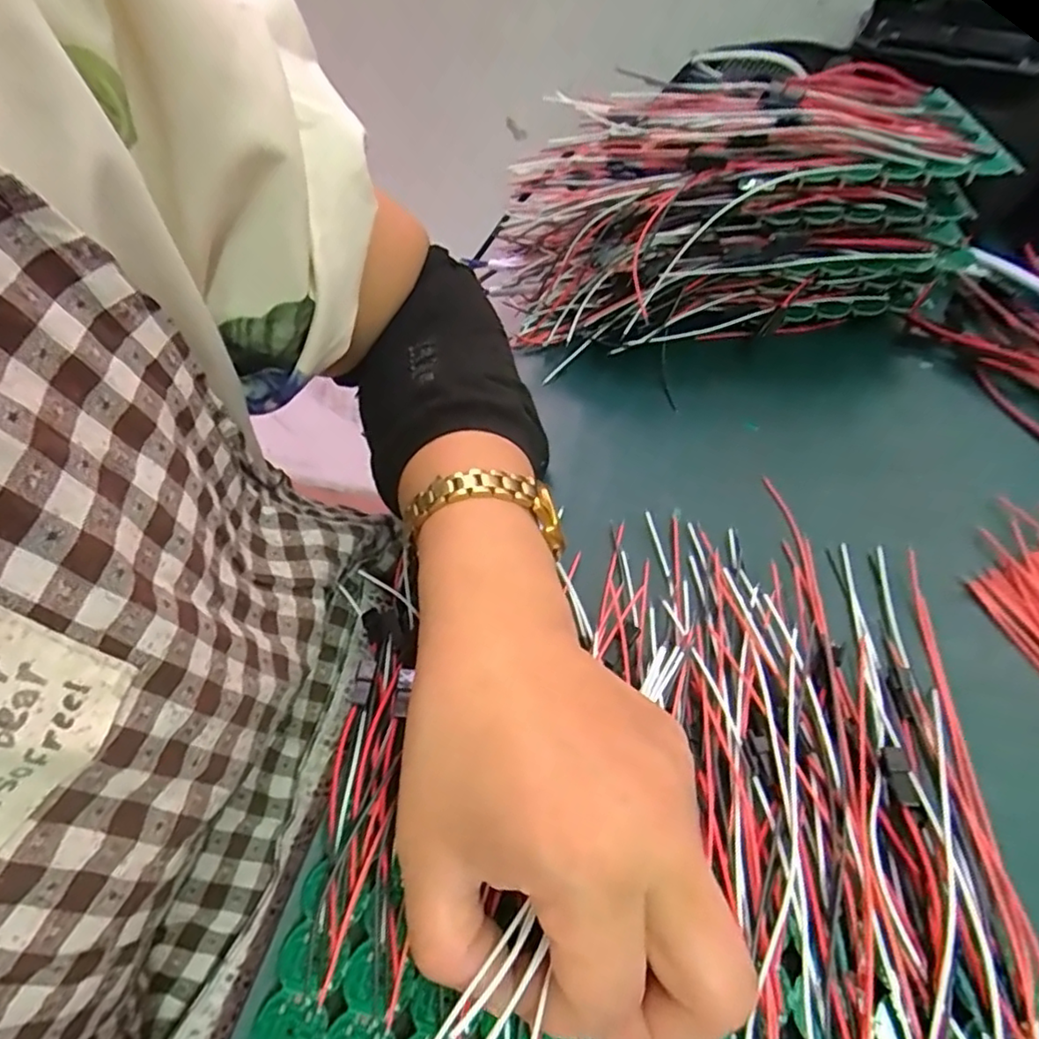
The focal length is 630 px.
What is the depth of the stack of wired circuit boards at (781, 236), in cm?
33.5
